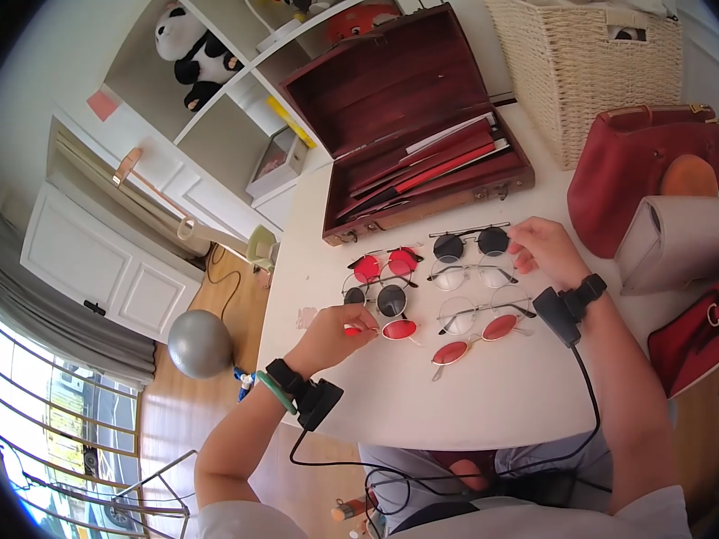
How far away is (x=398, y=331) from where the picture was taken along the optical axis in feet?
1.263

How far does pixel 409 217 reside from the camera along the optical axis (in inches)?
16.72

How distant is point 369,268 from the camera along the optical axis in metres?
0.463

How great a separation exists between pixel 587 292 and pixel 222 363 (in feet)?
5.769

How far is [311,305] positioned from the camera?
1.687ft

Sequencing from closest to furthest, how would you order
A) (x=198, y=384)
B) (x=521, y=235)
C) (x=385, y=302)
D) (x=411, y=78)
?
(x=521, y=235) → (x=385, y=302) → (x=411, y=78) → (x=198, y=384)

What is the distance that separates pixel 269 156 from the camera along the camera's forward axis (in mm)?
862

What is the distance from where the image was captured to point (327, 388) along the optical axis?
12.05 inches

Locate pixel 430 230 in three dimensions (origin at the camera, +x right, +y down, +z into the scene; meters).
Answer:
(0.113, -0.063, 0.433)

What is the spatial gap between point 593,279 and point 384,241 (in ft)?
1.115

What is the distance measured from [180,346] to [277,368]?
1.441 m

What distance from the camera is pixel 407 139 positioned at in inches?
20.35

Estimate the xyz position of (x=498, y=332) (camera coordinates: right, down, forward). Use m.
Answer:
(0.171, 0.079, 0.306)

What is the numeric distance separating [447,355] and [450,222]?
207 millimetres

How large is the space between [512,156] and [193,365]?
1.732 metres

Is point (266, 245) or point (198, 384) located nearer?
point (266, 245)

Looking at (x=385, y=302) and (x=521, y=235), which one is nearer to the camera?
(x=521, y=235)

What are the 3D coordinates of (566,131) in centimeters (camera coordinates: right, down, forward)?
(30.5, -20.7, 28.7)

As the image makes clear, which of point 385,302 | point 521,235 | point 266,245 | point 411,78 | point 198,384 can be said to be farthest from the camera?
point 198,384

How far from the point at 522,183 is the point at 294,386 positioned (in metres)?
0.416

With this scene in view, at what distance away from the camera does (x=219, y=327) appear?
149.0 centimetres

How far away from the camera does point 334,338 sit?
1.059ft
